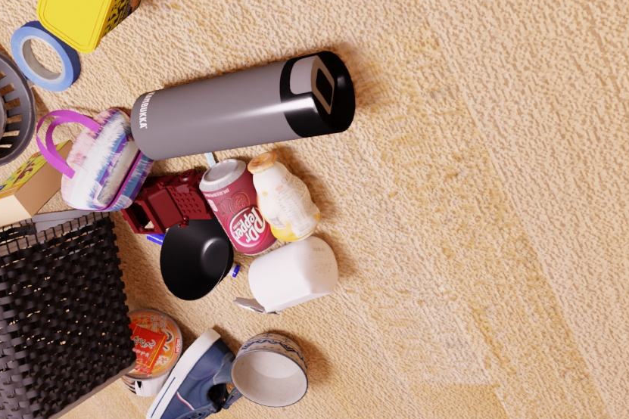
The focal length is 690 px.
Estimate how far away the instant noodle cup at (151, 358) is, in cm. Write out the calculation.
Edges: (157, 310), (147, 396)
Real size across the view ≈ 14.5 cm
Apparent size = √((157 − 147)² + (396 − 310)²) = 87 px
Depth = focal length × real size / apparent size = 690 × 14.5 / 87 = 115.0 cm
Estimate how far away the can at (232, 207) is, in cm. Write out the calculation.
Edges: (215, 164), (264, 251)
Real size across the view ≈ 12.4 cm
Apparent size = √((264 − 215)² + (251 − 164)²) = 100 px
Depth = focal length × real size / apparent size = 690 × 12.4 / 100 = 85.6 cm
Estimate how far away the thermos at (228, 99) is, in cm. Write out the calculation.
Edges: (131, 131), (353, 88)
Real size across the view ≈ 24.5 cm
Apparent size = √((353 − 131)² + (131 − 88)²) = 226 px
Depth = focal length × real size / apparent size = 690 × 24.5 / 226 = 74.8 cm
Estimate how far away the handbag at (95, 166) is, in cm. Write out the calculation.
Edges: (45, 159), (152, 160)
Real size across the view ≈ 13.8 cm
Apparent size = √((152 − 45)² + (160 − 159)²) = 107 px
Depth = focal length × real size / apparent size = 690 × 13.8 / 107 = 89.0 cm
